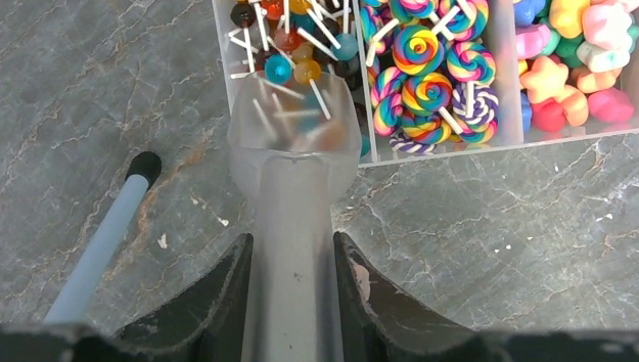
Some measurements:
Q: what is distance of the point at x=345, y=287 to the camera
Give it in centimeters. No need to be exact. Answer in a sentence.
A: The camera is separated from the point at x=345, y=287 by 10 cm.
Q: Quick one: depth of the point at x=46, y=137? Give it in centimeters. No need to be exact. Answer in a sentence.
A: From the lens, the point at x=46, y=137 is about 30 cm away.
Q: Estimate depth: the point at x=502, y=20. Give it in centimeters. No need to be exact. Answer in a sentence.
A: The camera is separated from the point at x=502, y=20 by 22 cm.
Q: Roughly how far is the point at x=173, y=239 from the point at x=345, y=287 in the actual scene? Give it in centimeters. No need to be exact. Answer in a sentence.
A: Measured in 3D, the distance from the point at x=173, y=239 to the point at x=345, y=287 is 23 cm.
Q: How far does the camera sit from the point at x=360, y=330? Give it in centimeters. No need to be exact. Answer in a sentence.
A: In camera coordinates, the point at x=360, y=330 has a depth of 7 cm.
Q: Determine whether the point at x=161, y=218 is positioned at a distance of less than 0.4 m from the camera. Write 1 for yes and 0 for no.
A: 1
